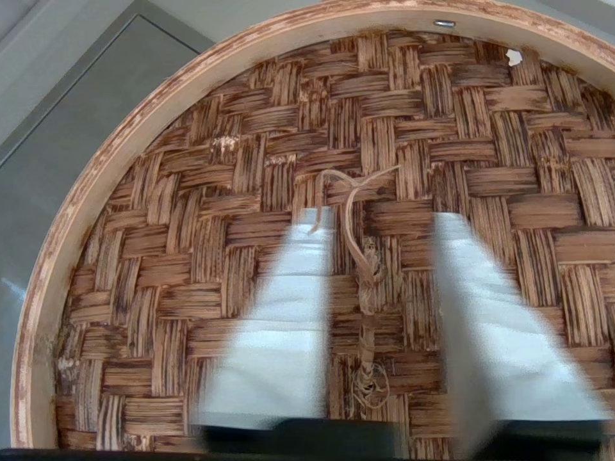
distance camera to the spot at (x=454, y=113) - 17.6 centimeters
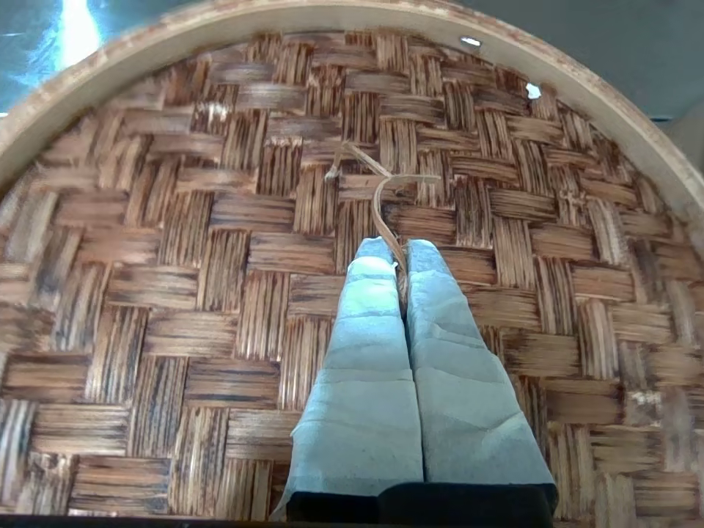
distance camera to the spot at (x=36, y=158) - 16.9 centimeters
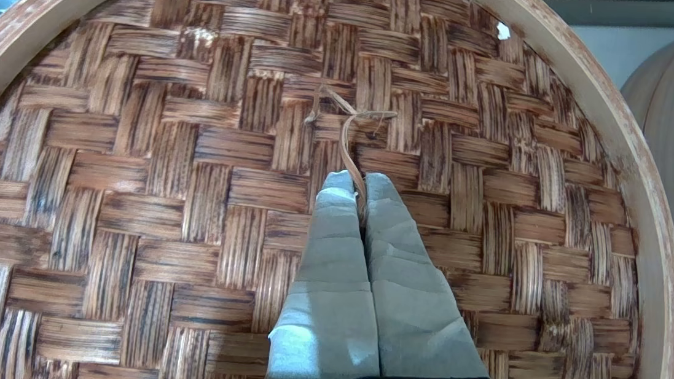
distance camera to the spot at (x=431, y=296) - 8.4 centimeters
